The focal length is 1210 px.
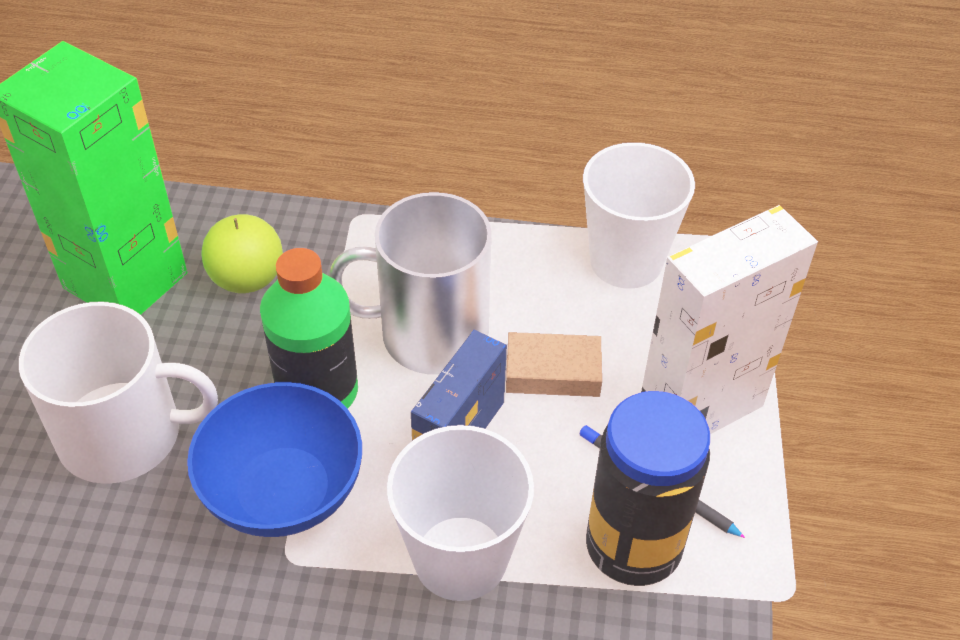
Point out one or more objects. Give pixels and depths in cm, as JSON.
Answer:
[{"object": "bowl", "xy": [275, 459], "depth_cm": 86.8}, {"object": "bottle", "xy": [309, 327], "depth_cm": 81.7}]

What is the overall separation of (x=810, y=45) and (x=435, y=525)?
5.701 feet

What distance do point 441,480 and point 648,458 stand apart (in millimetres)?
161

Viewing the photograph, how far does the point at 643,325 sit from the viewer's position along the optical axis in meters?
0.957

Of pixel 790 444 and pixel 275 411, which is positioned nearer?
pixel 275 411

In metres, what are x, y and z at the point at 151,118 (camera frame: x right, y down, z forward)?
(-0.583, -0.358, 2.145)

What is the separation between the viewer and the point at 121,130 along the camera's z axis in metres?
0.842

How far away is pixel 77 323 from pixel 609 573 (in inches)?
16.05

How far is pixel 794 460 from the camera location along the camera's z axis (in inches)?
66.98

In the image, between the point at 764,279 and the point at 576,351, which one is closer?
the point at 764,279

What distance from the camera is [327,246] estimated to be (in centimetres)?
100.7

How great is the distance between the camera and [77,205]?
853mm

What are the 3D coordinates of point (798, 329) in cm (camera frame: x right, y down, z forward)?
(48.9, 1.5, 185.3)

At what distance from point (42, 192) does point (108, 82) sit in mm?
105

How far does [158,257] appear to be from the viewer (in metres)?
0.943

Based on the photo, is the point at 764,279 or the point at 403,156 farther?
the point at 403,156

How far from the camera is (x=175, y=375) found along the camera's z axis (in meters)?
0.822

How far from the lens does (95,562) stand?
32.25 inches
